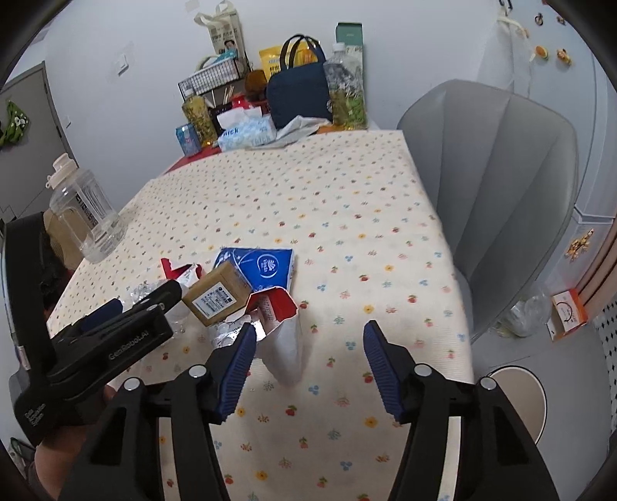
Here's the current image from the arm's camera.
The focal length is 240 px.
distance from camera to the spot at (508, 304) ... 33cm
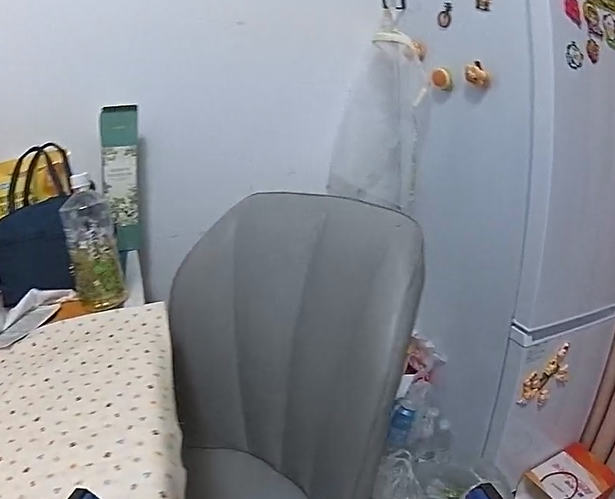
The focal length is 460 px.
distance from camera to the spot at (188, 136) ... 110cm
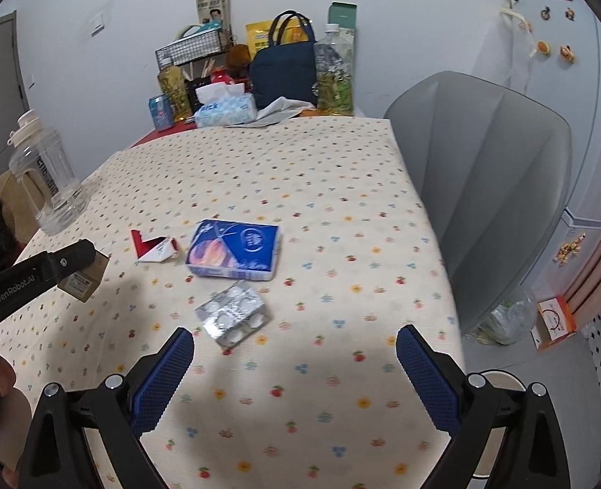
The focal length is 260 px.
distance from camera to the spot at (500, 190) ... 38cm
